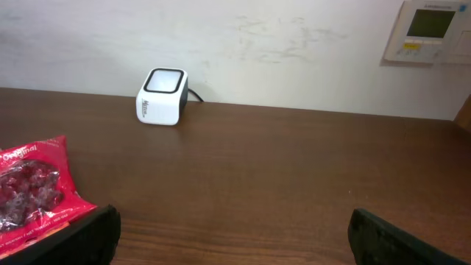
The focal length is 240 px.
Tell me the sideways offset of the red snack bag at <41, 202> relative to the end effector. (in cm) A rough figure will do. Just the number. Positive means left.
+21
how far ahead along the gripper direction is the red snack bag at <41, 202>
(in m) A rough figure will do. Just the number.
0.13
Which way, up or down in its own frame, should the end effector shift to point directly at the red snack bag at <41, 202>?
down
